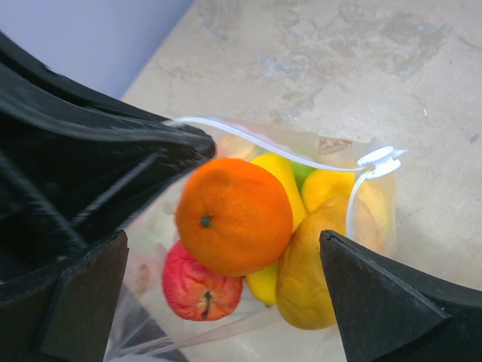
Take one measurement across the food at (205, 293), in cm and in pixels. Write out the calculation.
Physical size: about 6.0 cm
Edge pixels: (163, 269), (233, 310)
Size in the image = sqrt((233 - 163)^2 + (310 - 269)^2) = 81 px
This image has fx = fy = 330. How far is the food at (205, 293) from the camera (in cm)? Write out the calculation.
Depth = focal length * physical size / size in the image = 330 * 6.0 / 81 = 24.4 cm
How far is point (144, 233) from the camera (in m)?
0.45
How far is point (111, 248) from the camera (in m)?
0.13
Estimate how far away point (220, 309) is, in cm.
23.4
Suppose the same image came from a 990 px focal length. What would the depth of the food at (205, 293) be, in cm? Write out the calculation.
Depth = focal length * physical size / size in the image = 990 * 6.0 / 81 = 73.3 cm
